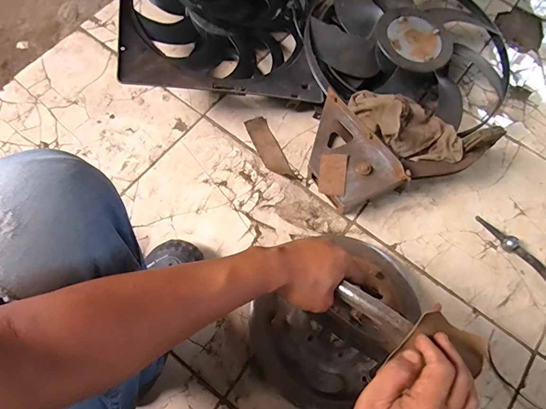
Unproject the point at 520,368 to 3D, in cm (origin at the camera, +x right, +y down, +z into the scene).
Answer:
(44.3, 29.5, 66.4)

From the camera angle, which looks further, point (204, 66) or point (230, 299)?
point (204, 66)

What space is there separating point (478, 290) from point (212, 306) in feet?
1.967

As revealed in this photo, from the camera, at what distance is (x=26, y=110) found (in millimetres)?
791

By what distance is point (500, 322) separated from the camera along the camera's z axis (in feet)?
2.258

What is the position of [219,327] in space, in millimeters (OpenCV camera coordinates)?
(-95, 221, 662)

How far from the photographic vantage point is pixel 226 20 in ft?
2.601

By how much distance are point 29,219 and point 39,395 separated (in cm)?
11.6

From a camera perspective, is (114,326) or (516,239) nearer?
(114,326)

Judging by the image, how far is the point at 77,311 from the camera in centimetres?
25.8

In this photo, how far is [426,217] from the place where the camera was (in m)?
0.756

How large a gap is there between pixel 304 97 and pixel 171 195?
13.54 inches

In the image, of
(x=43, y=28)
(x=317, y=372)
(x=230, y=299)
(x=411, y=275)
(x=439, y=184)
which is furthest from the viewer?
(x=43, y=28)

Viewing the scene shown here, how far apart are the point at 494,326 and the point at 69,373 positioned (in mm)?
712

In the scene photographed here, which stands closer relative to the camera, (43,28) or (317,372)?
(317,372)

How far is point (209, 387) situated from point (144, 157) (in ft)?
1.534

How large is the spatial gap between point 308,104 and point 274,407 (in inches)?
23.30

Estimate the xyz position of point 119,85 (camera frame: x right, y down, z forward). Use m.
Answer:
(-0.340, -0.264, 0.819)

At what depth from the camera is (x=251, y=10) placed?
2.654 ft

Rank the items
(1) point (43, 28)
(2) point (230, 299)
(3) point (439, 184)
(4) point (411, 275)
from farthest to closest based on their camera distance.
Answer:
(1) point (43, 28)
(3) point (439, 184)
(4) point (411, 275)
(2) point (230, 299)

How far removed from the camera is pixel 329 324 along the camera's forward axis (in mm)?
672

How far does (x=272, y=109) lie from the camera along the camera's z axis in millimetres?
820

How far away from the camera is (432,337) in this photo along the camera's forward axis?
370 mm
